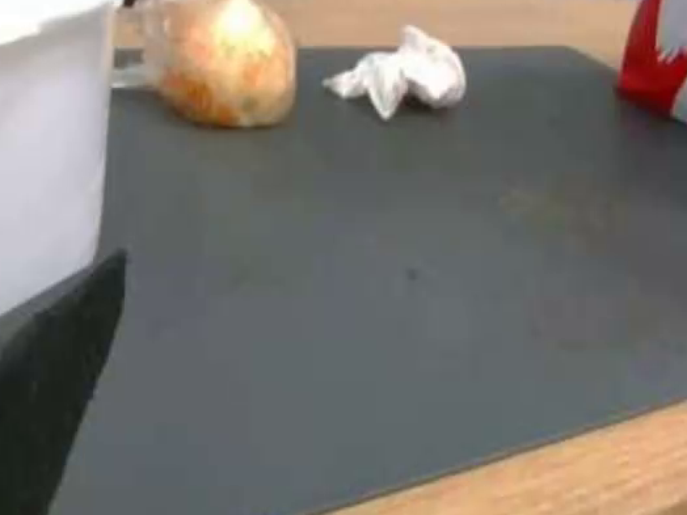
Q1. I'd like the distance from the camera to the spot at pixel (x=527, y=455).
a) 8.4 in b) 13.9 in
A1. a

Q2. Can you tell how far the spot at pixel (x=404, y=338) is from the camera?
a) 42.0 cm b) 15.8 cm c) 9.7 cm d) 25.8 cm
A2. d

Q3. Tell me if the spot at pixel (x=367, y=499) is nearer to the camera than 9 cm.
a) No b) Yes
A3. a

